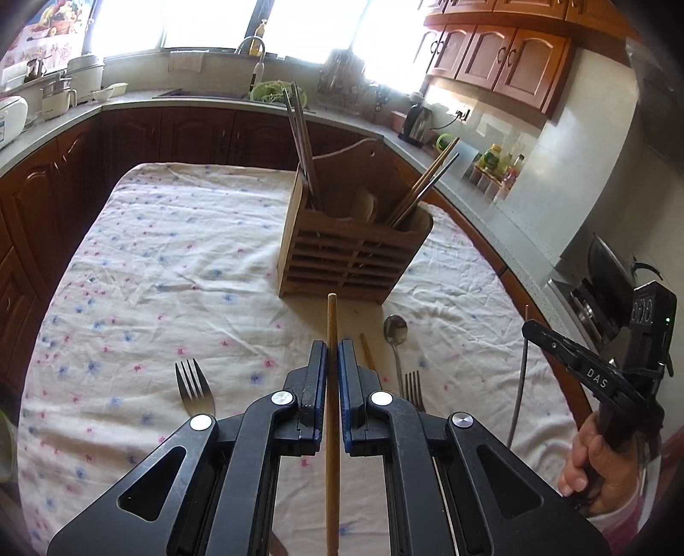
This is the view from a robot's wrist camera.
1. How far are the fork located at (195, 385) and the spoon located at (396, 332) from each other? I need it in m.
About 0.227 meters
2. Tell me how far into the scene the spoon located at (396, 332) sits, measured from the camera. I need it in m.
About 0.305 meters
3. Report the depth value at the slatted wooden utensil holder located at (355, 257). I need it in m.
About 0.283 meters
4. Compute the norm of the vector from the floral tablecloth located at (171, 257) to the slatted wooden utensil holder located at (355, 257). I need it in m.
About 0.228 meters
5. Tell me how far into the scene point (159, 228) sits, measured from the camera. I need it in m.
About 0.320 meters
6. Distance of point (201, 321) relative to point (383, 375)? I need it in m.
About 0.200 meters
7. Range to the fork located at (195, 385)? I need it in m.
About 0.195 meters
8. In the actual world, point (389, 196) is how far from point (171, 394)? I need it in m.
About 0.311 meters
